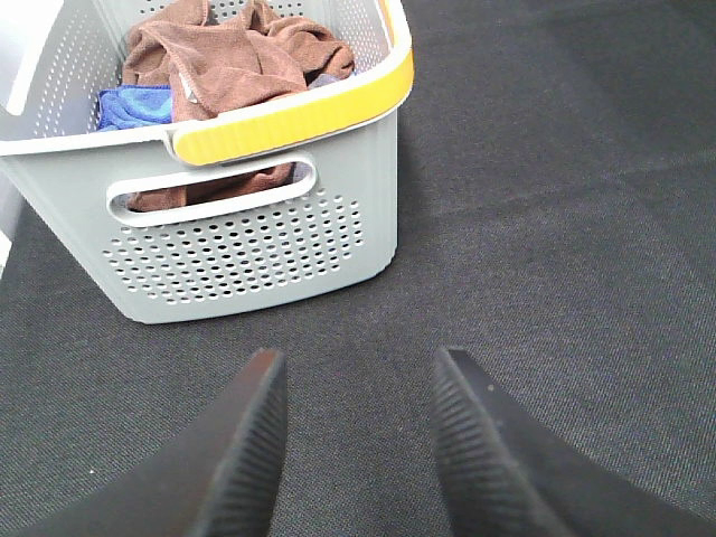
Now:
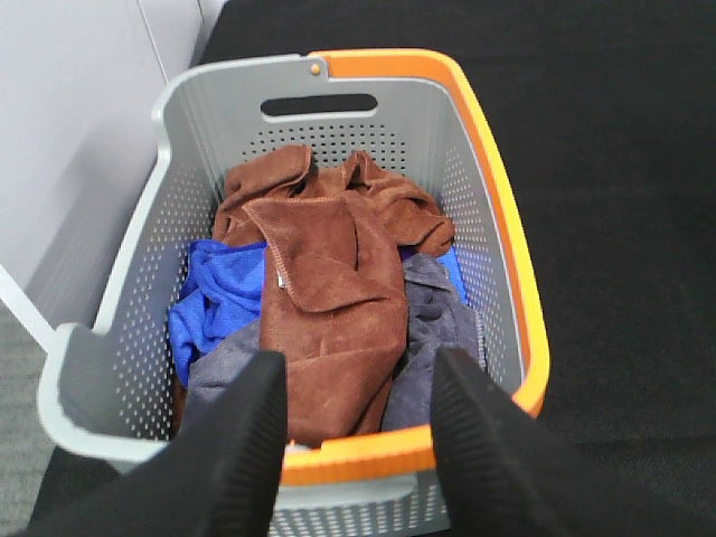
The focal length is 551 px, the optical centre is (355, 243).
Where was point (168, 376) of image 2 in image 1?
hidden
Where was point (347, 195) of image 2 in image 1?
[246, 31]
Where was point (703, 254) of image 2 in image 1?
[579, 60]
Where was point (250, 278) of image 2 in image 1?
[160, 110]
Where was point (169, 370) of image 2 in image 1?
hidden
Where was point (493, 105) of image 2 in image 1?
out of view
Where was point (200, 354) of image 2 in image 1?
hidden
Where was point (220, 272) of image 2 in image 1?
[131, 103]
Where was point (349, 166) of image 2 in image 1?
[247, 10]
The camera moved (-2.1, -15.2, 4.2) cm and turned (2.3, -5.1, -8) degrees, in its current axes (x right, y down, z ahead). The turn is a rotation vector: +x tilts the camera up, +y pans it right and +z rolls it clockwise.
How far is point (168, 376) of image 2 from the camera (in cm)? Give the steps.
In image 1: hidden, so can't triangulate
Depth ~ 44.3 cm
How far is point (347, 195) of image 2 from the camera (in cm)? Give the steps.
In image 1: (246, 31)
Lens distortion: small
Corrected for the turn = (246, 31) rotated by (-2.3, 5.1, 8) degrees = (325, 49)
Parallax in y = 49 - 195 = -146 px
Pixels from centre = 49 - 243 = -194 px
Depth = (focal length * move down - pixels from centre * move ahead) / parallax = (551 * (-15.2) - (-194) * 4.2) / (-146) = (-8375.2 - (-814.8)) / (-146) = -7560.4 / (-146) = 51.8 cm
